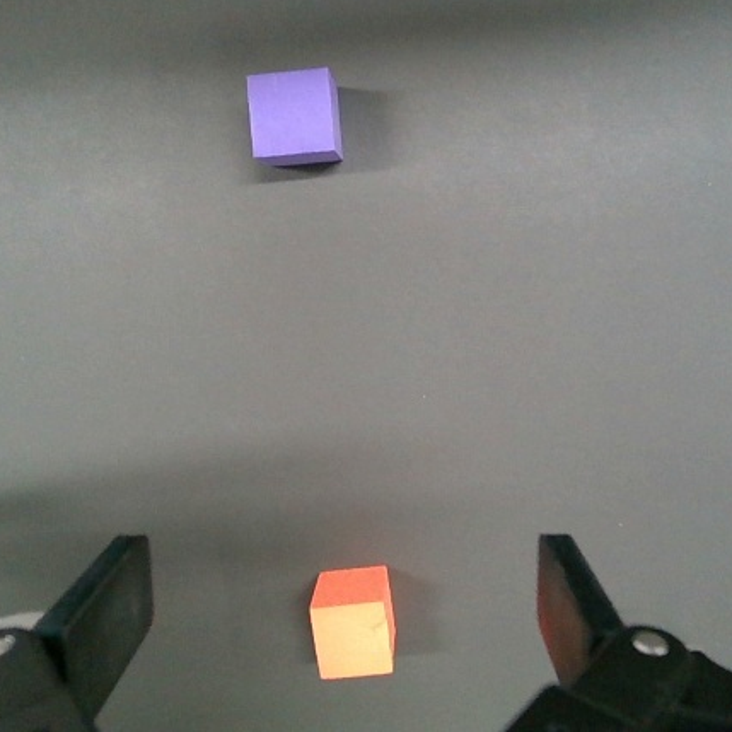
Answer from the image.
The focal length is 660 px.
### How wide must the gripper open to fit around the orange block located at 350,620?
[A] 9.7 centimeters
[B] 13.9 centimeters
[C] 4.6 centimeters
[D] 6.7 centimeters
D

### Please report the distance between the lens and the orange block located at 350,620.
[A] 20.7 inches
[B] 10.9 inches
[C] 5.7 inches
A

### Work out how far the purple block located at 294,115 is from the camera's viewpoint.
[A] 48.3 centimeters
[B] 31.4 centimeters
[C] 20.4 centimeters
A

